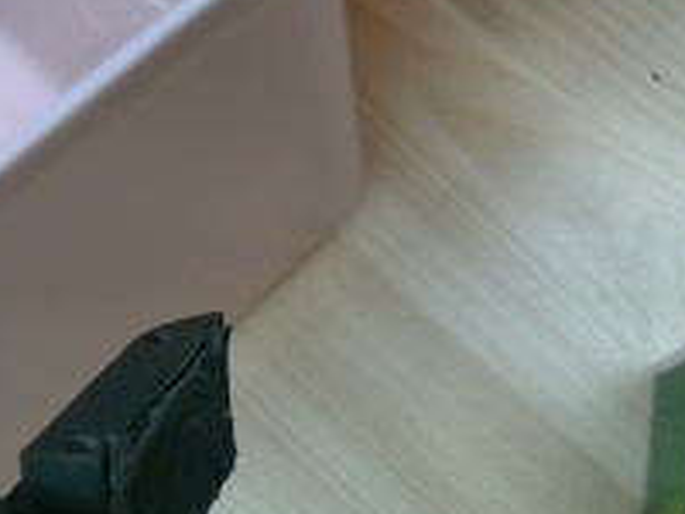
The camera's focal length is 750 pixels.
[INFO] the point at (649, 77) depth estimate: 24.1 centimetres.
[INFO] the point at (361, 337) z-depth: 22.3 centimetres.
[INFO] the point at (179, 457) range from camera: 8.1 centimetres.
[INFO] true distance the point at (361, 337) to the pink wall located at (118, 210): 10.4 centimetres.
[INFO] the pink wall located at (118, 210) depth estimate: 13.5 centimetres.
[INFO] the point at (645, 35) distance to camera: 24.6 centimetres.
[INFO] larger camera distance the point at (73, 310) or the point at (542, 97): The point at (542, 97).
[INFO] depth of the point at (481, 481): 20.6 centimetres.
